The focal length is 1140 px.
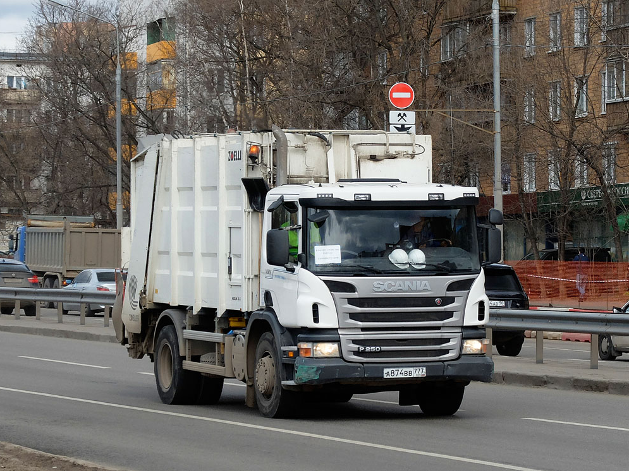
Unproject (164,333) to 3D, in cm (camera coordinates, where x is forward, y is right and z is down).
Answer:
(1397, -184, 120)

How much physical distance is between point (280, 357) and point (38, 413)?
10.4 ft

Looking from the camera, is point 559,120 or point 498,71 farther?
point 559,120

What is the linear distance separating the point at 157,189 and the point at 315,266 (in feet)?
12.0

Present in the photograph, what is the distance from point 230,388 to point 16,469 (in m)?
7.85

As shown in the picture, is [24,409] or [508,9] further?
[508,9]

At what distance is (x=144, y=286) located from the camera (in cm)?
1426

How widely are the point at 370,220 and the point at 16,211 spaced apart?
228 feet

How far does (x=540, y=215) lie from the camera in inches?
1711

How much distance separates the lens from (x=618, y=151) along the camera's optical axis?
4238 cm

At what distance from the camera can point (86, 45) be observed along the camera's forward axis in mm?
55563

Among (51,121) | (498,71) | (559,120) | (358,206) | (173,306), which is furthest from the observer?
(51,121)

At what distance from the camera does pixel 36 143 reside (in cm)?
6748

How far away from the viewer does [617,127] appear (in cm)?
3977

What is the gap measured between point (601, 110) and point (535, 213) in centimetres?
467

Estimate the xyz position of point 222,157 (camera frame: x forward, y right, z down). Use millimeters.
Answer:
(12663, -1018, -867)

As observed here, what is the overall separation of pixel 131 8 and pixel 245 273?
47599mm

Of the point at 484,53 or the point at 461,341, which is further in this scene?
the point at 484,53

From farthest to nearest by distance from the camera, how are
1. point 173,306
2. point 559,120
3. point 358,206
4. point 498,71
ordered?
point 559,120
point 498,71
point 173,306
point 358,206

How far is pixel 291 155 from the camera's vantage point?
12.4 meters

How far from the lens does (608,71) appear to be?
41.2 meters

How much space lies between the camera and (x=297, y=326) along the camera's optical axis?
11066 mm

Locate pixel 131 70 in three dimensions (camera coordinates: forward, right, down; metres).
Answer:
(56.25, -9.04, -8.15)
